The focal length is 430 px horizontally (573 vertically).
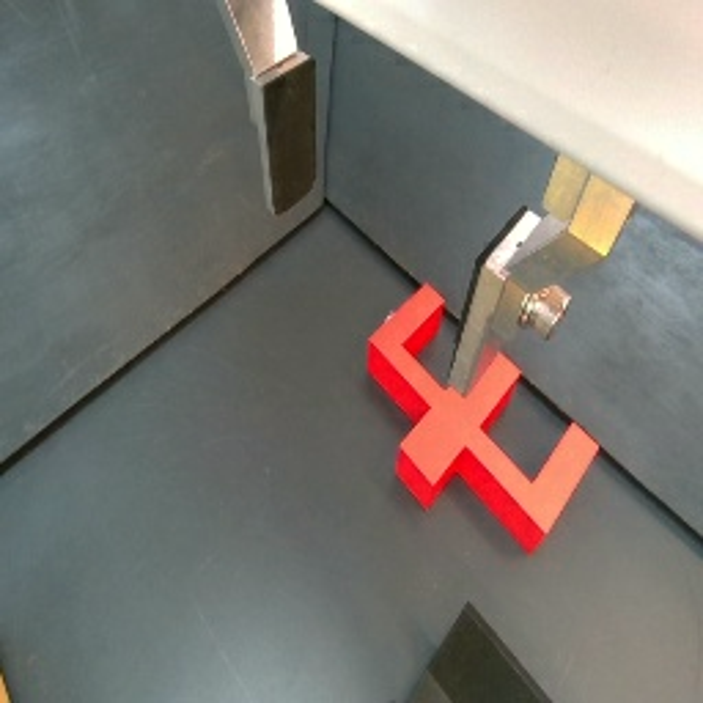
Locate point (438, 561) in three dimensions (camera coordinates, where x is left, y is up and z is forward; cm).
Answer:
(-6.3, -10.3, 28.4)

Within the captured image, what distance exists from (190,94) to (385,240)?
195mm

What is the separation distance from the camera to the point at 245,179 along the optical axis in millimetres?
391

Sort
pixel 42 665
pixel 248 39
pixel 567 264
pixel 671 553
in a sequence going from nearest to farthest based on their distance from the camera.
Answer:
1. pixel 567 264
2. pixel 248 39
3. pixel 42 665
4. pixel 671 553

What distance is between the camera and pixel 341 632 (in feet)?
0.865

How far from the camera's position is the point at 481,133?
1.189 ft

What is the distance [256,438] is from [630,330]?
0.279m

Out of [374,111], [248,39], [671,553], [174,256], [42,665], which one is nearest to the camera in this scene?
[248,39]

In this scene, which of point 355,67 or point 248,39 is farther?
point 355,67

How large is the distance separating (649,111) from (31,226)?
36.7cm

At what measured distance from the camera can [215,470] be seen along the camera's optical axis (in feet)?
1.024

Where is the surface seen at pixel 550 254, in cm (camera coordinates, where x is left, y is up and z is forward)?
(-5.0, 1.8, 10.3)

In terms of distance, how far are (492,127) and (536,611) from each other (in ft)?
0.913

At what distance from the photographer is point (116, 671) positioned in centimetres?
25.2

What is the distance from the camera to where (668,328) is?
296mm

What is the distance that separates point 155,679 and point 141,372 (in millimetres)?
175

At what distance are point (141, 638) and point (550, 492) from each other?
26.5 centimetres

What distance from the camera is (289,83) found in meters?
0.152

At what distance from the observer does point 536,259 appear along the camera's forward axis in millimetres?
105

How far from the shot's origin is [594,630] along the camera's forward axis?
0.266 m

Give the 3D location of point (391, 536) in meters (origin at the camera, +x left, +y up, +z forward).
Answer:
(-0.033, -0.093, 0.292)

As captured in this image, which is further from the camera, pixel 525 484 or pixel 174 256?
pixel 174 256

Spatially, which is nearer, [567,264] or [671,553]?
[567,264]
